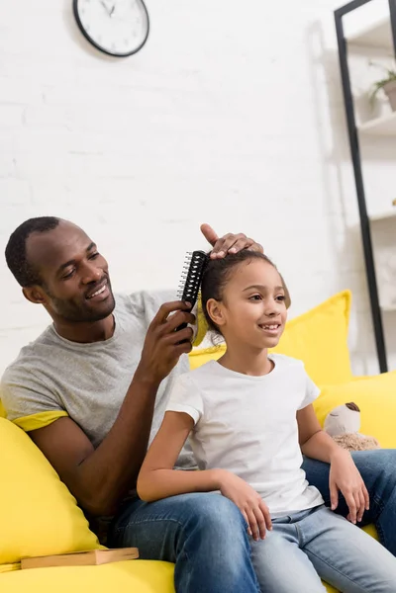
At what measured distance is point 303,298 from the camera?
2686 millimetres

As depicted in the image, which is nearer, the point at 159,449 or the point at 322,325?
the point at 159,449

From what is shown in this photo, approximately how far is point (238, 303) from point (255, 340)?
0.07 m

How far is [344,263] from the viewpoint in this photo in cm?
284

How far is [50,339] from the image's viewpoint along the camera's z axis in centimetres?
157

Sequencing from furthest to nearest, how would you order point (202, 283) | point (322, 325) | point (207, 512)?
1. point (322, 325)
2. point (202, 283)
3. point (207, 512)

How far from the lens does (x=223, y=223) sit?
253 centimetres

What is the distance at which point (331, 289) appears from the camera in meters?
2.78

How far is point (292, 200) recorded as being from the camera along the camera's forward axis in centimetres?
271

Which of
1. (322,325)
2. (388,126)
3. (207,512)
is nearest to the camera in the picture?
(207,512)

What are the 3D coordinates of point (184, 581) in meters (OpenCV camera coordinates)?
(-0.02, 0.42, 1.12)

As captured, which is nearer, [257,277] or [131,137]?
[257,277]

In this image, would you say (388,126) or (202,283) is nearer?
(202,283)

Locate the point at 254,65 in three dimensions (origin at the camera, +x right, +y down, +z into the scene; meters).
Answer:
(0.20, -0.81, 2.66)

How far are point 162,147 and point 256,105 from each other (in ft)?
1.44

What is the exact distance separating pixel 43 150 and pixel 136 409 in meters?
1.07

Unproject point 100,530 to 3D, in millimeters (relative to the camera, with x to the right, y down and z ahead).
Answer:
(-188, 452, 1458)

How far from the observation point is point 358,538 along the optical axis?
125 centimetres

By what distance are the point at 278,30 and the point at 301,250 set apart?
80 cm

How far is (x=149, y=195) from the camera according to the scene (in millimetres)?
2369

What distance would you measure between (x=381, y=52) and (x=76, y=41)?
132 cm

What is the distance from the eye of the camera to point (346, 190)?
2.87 m

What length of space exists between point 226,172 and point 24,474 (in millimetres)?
1469
